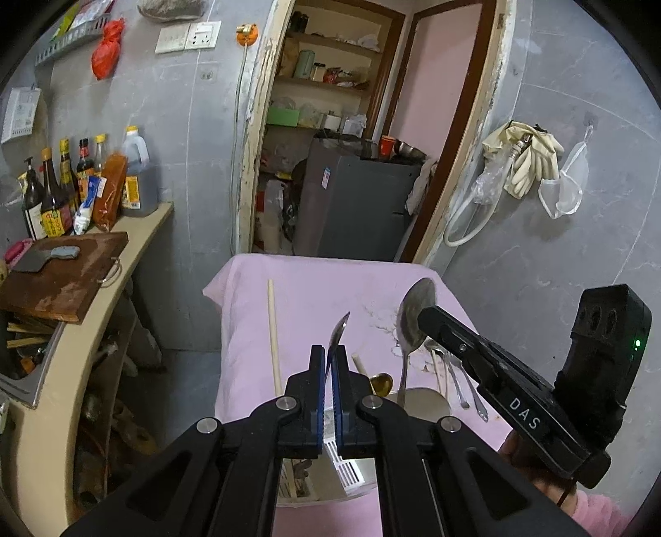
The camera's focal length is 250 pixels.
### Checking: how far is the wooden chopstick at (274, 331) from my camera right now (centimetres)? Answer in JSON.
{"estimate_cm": 38.2}

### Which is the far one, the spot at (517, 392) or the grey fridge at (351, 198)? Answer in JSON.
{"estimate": "grey fridge at (351, 198)"}

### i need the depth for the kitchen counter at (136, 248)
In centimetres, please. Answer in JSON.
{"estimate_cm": 44.8}

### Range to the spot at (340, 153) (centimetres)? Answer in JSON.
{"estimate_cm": 103.6}

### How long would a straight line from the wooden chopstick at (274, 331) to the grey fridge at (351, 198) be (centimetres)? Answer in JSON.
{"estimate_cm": 93.3}

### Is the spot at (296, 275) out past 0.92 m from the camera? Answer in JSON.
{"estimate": false}

